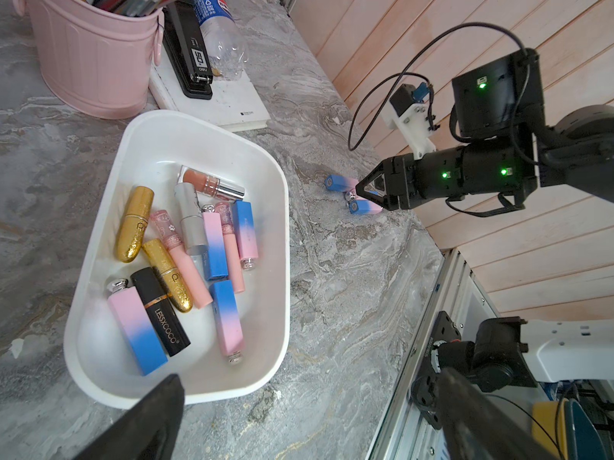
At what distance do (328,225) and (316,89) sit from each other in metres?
0.296

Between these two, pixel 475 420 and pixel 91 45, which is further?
pixel 91 45

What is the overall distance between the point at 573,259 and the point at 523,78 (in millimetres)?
528

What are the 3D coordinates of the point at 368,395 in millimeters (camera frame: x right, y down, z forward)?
(86, 217, 356)

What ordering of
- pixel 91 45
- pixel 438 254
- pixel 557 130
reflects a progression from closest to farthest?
pixel 91 45, pixel 557 130, pixel 438 254

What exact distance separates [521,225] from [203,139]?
66.5 centimetres

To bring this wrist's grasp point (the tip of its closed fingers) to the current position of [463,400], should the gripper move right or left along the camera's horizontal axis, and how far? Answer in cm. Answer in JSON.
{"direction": "right", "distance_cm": 4.7}

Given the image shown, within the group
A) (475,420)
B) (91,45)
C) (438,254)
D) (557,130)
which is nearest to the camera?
(475,420)

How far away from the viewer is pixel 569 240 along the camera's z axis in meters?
0.535

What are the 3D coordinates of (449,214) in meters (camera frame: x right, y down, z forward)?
(0.361, -0.037, 0.648)

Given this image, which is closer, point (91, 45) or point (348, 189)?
point (91, 45)

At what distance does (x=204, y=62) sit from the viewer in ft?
1.041

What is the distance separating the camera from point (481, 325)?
416 mm

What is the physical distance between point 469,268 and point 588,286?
223 millimetres

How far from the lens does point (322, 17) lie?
2.010 ft

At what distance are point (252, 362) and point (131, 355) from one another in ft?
0.342

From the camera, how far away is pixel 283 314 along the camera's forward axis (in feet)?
0.832

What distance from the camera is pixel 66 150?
25.3cm

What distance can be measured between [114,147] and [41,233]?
0.343ft

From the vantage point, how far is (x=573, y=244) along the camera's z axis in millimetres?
533

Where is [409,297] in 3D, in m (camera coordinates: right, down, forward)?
(0.196, 0.122, 0.487)

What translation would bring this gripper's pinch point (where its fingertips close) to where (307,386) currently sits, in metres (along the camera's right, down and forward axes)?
(-0.001, 0.126, 0.215)

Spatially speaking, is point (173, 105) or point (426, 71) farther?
point (426, 71)

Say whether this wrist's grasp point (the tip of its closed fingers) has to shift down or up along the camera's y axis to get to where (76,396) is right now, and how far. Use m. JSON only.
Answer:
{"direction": "down", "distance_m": 0.069}

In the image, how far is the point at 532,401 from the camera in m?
0.614

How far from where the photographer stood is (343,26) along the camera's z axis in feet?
1.963

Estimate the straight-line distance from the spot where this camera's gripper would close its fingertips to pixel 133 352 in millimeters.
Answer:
202
